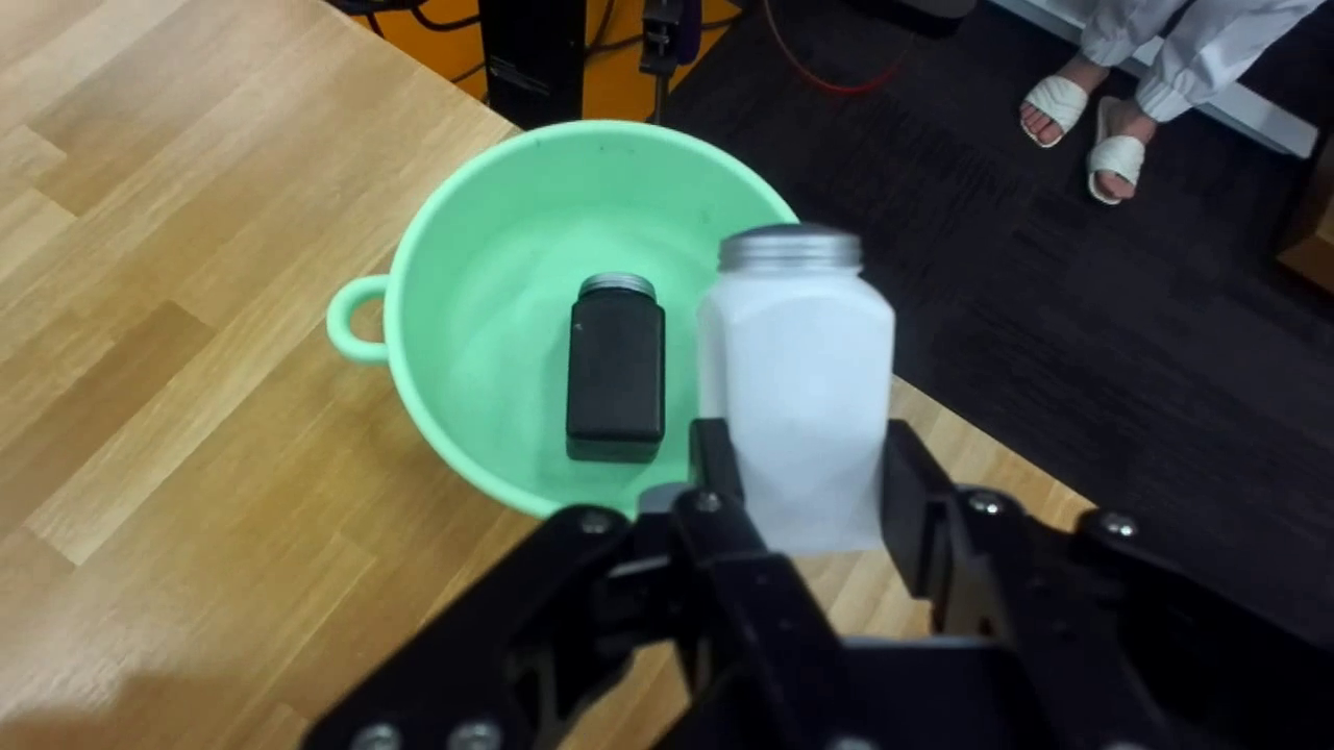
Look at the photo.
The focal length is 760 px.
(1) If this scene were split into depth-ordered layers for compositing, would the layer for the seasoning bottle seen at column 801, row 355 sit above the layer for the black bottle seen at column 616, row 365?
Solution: Yes.
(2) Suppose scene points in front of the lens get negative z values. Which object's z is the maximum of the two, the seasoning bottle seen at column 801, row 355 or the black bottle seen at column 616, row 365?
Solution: The seasoning bottle.
